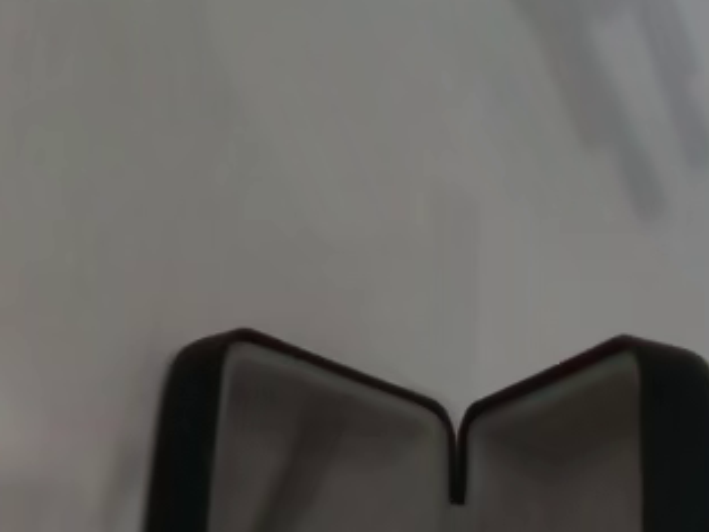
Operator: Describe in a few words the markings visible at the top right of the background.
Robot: Blurry, darker grey streaks
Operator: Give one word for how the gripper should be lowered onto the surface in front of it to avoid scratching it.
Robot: Gently
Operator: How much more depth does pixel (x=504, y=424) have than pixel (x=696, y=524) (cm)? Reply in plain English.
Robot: Behind pixel (x=696, y=524), at a greater camera distance, sits pixel (x=504, y=424), by 4.2 centimetres.
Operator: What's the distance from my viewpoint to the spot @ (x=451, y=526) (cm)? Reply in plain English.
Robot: By my estimate, the spot @ (x=451, y=526) is 26.3 centimetres from the camera.
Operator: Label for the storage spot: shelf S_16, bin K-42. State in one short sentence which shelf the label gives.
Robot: The label gives shelf S_16.
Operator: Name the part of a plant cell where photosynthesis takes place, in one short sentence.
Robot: Photosynthesis takes place in the chloroplasts.
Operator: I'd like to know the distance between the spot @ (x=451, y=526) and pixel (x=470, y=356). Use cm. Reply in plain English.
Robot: Pixel (x=470, y=356) lies at a distance from the spot @ (x=451, y=526) of about 4.7 centimetres.
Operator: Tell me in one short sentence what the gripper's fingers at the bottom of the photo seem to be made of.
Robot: They look like they are made of plastic or rubber.
